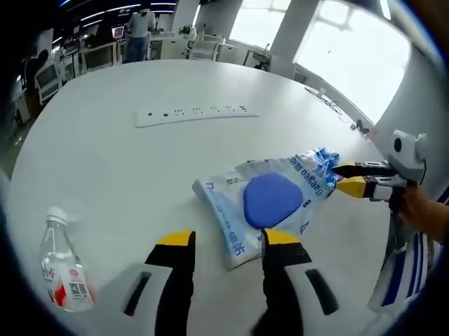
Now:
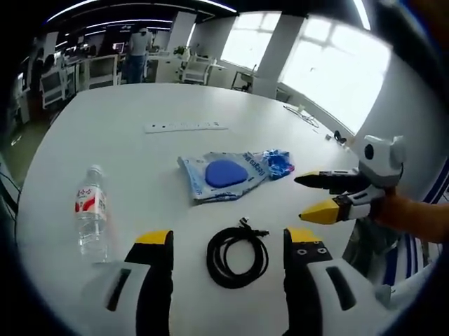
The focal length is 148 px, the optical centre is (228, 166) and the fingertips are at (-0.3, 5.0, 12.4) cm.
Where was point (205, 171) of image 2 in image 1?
[242, 199]
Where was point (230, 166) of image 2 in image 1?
[277, 184]
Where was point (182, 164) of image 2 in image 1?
[200, 196]
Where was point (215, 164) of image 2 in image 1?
[257, 182]
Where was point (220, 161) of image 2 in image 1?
[264, 176]
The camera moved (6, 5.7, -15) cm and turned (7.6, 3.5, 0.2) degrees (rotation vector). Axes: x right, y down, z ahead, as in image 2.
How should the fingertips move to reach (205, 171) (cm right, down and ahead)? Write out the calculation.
In image 1: (242, 199)
Lens distortion: small
Without the rotation = (242, 199) rotated by (-7.6, -3.5, -0.2) degrees = (233, 220)
Parallax in y = 220 - 171 = 49 px
Pixels from centre = 220 - 166 = 54 px
Depth = (focal length × move down - pixels from centre × move ahead) / parallax = (148 × 5.7 - 54 × (-15)) / 49 = (843.6 - (-810)) / 49 = 1653.6 / 49 = 33.7 cm
Right of the camera ≈ -5.4 cm
Down from the camera ≈ 1.2 cm
Offset = (right, down, depth) - fingertips = (-5.4, 1.2, 33.7) - (-0.3, 5.0, 12.4) = (-5.1, -3.8, 21.3) cm
Is that point where the fingertips would close? no
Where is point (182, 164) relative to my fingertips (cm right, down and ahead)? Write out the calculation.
In image 1: (200, 196)
Lens distortion: small
Without the rotation = (200, 196) rotated by (-7.6, -3.5, -0.2) degrees = (189, 218)
Parallax in y = 218 - 164 = 54 px
Pixels from centre = 218 - 166 = 52 px
Depth = (focal length × move down - pixels from centre × move ahead) / parallax = (148 × 5.7 - 52 × (-15)) / 54 = (843.6 - (-780)) / 54 = 1623.6 / 54 = 30.1 cm
Right of the camera ≈ -9.8 cm
Down from the camera ≈ -0.3 cm
Offset = (right, down, depth) - fingertips = (-9.8, -0.3, 30.1) - (-0.3, 5.0, 12.4) = (-9.5, -5.3, 17.7) cm
Is that point where the fingertips would close? no
